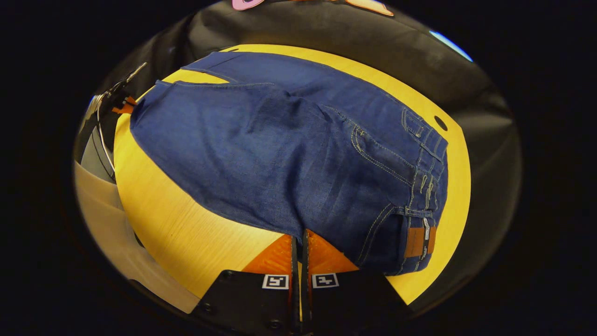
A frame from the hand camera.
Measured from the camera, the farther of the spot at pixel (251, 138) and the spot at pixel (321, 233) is the spot at pixel (251, 138).
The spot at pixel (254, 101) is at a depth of 19.6 centimeters.
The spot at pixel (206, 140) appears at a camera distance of 17.4 centimeters.
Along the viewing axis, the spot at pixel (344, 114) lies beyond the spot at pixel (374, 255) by 7.8 centimeters.
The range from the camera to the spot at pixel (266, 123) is 18.0 centimeters.
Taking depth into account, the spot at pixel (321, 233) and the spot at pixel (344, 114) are 18.3 centimeters apart.
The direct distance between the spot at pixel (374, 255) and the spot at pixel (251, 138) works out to 21.0 centimeters.
